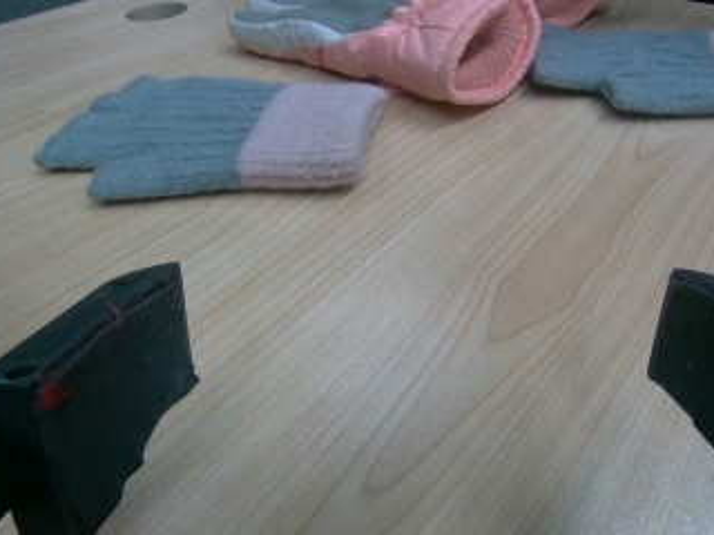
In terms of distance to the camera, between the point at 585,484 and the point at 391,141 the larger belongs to the point at 391,141.
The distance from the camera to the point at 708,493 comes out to 11 cm.
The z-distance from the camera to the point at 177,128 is 24 cm.
